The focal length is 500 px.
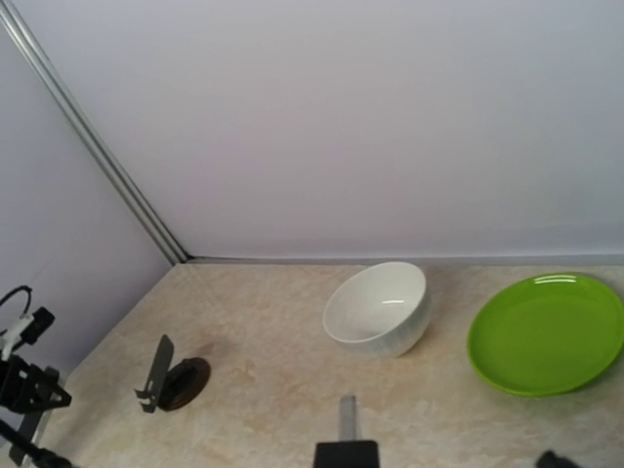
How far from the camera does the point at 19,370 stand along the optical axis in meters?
0.59

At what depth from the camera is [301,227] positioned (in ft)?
2.60

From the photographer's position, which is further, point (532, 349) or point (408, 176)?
point (408, 176)

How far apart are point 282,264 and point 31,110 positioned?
1.929ft

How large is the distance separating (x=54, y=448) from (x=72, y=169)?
1.781 feet

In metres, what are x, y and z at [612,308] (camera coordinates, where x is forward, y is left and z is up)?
(0.410, -0.280, -0.068)

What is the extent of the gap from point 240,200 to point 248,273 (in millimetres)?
128

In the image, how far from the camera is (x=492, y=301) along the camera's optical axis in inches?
19.37

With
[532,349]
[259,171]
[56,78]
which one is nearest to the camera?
[532,349]

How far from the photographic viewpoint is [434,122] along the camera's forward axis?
0.53m

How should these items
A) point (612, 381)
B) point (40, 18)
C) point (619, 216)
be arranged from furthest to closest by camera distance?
point (40, 18)
point (619, 216)
point (612, 381)

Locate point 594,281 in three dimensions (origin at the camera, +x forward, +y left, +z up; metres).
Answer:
(0.440, -0.277, -0.045)

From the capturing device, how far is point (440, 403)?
1.468ft

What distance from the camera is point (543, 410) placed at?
0.38m

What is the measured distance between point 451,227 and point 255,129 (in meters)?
0.30

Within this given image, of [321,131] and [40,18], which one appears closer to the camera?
[321,131]

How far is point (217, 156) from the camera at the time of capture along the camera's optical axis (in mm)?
792

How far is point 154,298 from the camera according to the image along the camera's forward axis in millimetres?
973

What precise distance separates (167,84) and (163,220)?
38.8 centimetres

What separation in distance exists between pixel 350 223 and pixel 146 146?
42.9 cm

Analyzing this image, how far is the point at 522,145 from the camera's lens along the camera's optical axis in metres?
0.48

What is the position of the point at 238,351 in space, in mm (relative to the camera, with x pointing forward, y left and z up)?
(681, 96, -163)
